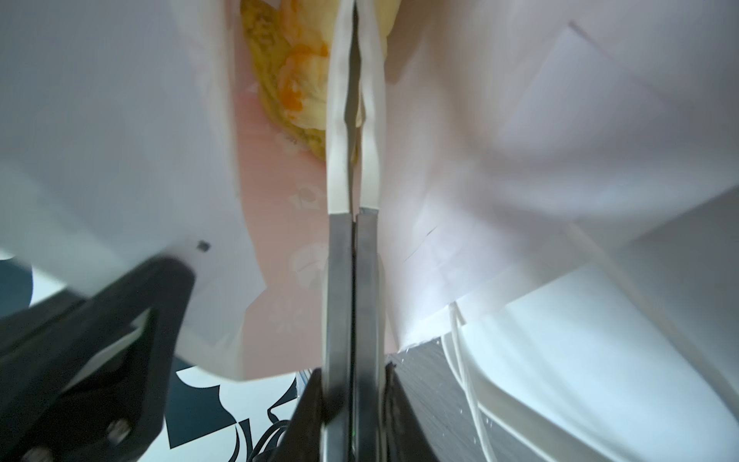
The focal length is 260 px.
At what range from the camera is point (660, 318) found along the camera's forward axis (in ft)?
0.297

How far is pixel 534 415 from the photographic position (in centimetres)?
13.2

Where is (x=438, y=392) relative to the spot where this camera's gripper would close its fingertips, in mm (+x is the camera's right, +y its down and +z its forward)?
(68, 66, 108)

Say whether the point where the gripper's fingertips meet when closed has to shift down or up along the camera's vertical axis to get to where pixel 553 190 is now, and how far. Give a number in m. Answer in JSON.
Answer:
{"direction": "up", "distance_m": 0.068}

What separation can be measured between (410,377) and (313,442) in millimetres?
196

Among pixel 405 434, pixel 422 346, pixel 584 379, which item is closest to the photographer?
pixel 405 434

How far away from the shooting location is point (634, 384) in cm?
9.8

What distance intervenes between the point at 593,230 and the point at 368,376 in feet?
0.342

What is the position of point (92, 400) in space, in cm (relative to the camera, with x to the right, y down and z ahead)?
(-9.3, 5.6, 9.2)

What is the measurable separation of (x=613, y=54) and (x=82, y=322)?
0.190 metres

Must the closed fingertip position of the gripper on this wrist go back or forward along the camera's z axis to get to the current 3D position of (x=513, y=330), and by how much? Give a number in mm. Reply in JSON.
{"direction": "forward", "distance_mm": 44}

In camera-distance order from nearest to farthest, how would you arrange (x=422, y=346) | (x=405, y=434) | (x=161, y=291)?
(x=405, y=434) < (x=161, y=291) < (x=422, y=346)

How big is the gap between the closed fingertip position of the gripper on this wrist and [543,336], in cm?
9.9

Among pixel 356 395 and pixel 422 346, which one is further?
pixel 422 346

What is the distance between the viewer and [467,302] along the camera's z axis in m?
0.163

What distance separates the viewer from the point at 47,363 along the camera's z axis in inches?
2.76

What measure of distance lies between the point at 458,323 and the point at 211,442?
2.354ft

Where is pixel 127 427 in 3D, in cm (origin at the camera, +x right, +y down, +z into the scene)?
(-8.5, 6.9, 9.7)

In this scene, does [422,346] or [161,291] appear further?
[422,346]

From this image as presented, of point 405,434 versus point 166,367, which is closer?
point 405,434

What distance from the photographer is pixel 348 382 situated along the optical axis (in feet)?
0.252

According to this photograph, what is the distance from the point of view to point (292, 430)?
6.4 centimetres

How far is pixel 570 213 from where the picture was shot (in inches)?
4.32

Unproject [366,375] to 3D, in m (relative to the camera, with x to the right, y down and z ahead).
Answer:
(0.004, 0.040, 0.078)

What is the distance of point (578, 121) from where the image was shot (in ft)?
0.337

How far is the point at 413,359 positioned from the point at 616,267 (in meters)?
0.163

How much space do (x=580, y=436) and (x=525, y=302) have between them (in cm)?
5.6
